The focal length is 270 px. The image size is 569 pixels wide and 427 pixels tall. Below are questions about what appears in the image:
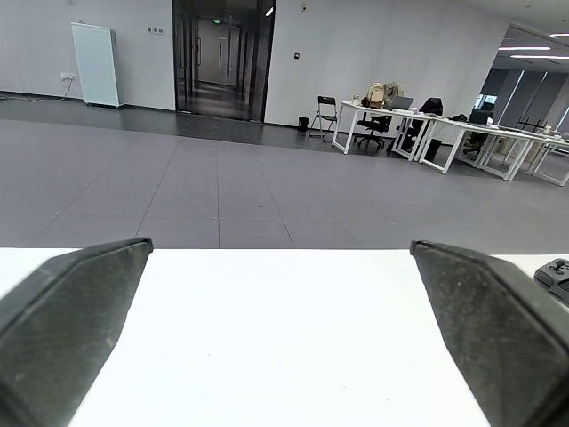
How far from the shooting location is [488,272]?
0.063m

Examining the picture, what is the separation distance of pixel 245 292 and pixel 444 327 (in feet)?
0.880

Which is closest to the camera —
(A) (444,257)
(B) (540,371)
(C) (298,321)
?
(B) (540,371)

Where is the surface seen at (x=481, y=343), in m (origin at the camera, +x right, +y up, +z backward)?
(0.049, -0.028, -0.067)

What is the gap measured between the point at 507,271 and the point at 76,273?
0.334 ft

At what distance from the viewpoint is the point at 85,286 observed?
69 mm

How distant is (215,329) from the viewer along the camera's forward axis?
0.921ft

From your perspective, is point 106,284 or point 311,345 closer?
point 106,284

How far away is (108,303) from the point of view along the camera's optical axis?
82 millimetres

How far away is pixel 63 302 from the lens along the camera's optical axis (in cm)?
6.4

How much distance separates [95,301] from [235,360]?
0.207 meters

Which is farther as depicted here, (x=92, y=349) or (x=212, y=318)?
(x=212, y=318)

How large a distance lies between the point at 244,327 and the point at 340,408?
0.116 meters

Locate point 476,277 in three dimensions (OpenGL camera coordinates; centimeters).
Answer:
(4.8, -1.2, -6.7)

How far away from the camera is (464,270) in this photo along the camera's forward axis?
70 mm

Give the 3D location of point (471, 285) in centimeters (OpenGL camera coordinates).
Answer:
(4.8, -1.4, -6.8)

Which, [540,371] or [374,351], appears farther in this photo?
[374,351]

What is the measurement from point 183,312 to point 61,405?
242 millimetres

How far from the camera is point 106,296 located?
80mm

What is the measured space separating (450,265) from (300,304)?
10.38 inches

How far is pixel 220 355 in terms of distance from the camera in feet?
0.845

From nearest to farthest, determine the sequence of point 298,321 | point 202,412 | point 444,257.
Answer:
point 444,257, point 202,412, point 298,321

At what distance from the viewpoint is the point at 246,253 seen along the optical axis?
15.30 inches
